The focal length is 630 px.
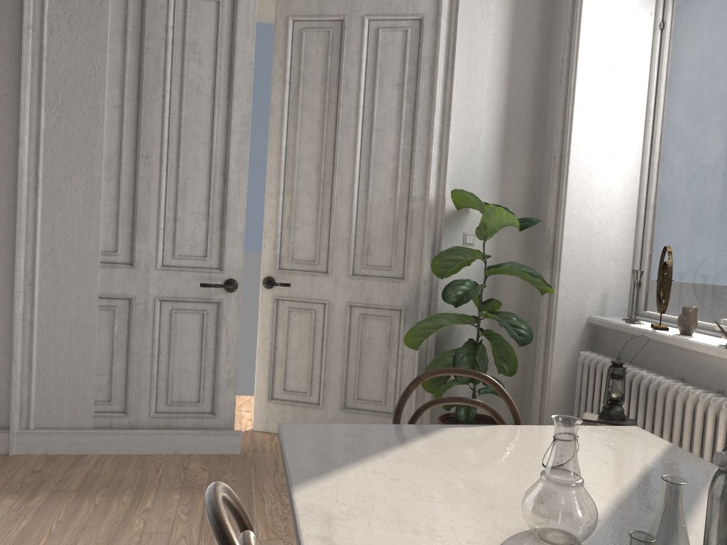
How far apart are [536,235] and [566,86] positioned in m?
0.90

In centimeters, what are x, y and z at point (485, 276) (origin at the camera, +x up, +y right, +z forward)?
(1, 69, 352)

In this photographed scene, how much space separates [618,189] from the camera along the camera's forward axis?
12.0ft

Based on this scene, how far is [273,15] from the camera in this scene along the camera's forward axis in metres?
4.41

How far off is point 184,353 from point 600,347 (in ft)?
7.94

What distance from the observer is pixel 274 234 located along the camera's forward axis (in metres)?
4.06

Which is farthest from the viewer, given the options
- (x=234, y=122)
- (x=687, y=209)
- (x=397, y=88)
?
(x=397, y=88)

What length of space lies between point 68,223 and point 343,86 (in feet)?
5.93

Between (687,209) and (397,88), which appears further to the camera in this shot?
(397,88)

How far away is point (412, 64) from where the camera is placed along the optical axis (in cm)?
384

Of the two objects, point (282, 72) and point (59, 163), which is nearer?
point (59, 163)

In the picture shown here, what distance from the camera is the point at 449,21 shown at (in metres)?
3.77

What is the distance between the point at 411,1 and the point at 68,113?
6.83 feet

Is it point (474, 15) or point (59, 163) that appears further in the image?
point (474, 15)

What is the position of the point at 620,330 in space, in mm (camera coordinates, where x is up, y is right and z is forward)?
(-281, 1375, 3374)

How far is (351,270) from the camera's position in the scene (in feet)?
13.0

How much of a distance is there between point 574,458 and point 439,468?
1.37 ft

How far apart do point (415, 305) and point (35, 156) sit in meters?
2.30

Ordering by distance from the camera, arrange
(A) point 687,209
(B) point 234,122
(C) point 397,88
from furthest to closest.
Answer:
(C) point 397,88, (B) point 234,122, (A) point 687,209

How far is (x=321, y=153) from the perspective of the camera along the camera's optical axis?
399 centimetres

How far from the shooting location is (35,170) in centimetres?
340

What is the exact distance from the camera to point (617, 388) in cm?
269

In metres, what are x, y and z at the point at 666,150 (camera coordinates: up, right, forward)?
(0.72, 1.70, 3.54)
